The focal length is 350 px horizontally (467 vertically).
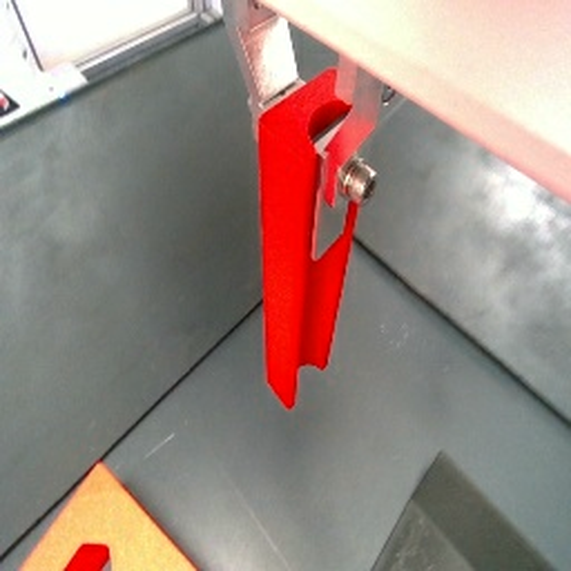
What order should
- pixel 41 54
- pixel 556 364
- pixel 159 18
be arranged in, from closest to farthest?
pixel 556 364, pixel 41 54, pixel 159 18

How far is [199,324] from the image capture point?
0.352 m

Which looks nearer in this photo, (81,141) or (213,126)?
(81,141)

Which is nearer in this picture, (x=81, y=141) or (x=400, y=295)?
(x=81, y=141)

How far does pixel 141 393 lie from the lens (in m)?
0.324

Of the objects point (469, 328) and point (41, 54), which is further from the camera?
point (41, 54)

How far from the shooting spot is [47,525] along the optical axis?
288 mm

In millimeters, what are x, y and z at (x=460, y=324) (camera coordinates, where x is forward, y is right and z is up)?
(368, 193, -29)

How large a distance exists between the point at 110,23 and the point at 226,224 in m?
0.579

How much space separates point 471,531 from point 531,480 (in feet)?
0.275

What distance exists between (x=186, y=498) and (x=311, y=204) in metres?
0.246

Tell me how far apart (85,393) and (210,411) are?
110 millimetres

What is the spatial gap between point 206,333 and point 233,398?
0.056 meters

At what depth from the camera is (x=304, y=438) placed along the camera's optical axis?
0.324 meters

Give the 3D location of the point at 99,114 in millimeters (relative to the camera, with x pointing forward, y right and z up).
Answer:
(301, -156, 113)

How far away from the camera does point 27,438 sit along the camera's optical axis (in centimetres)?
27.9

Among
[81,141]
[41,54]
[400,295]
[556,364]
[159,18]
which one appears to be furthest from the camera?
[159,18]

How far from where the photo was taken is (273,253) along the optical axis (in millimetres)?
168

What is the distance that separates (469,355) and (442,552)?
0.154 m

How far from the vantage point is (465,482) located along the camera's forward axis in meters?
0.269

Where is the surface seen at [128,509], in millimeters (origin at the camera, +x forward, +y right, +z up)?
(249, -108, -120)

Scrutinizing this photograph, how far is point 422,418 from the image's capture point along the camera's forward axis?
0.332 metres

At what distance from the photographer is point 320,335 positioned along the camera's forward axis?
0.706ft
